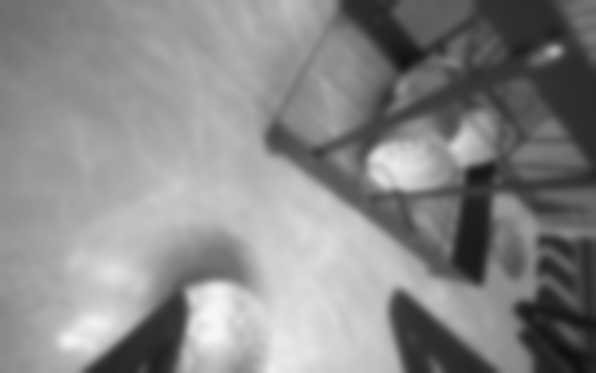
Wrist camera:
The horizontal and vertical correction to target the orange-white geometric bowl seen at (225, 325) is seven centimetres to the left and fifteen centimetres down.
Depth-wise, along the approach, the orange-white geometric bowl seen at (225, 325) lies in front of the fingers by eight centimetres.
